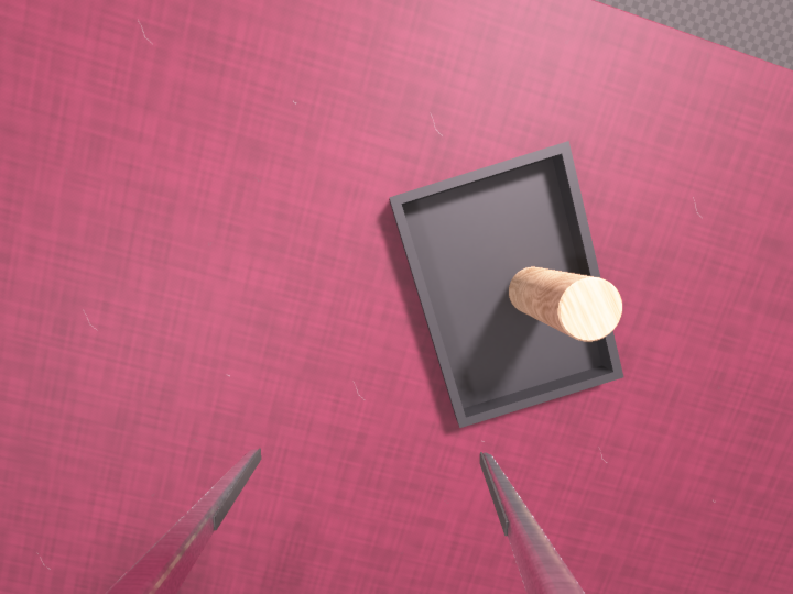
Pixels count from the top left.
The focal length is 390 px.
The lateral shift required before the jaws line up with the cylinder is 0.10 meters to the right.
The end-effector-frame vertical offset from the gripper line to the tray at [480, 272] comes out to 0.05 meters up.
The approach depth from the fingertips to the cylinder is about 0.09 meters.
For alignment with the tray, the direction of travel is right.
Measured from the fingertips, the point at [541, 332] is 0.22 meters away.
